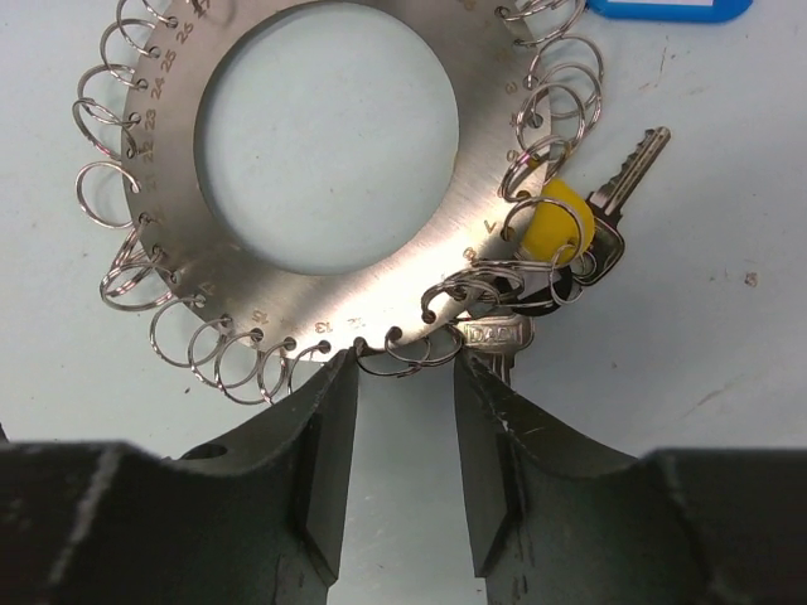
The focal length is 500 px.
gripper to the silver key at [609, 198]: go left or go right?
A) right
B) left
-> A) right
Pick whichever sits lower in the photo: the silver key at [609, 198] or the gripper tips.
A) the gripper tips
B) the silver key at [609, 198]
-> A) the gripper tips
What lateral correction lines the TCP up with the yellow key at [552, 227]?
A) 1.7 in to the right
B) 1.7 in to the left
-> A) 1.7 in to the right
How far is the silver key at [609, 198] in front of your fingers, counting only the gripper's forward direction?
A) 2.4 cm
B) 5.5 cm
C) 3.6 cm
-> C) 3.6 cm
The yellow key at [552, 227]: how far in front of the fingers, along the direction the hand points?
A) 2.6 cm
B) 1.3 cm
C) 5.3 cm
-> A) 2.6 cm
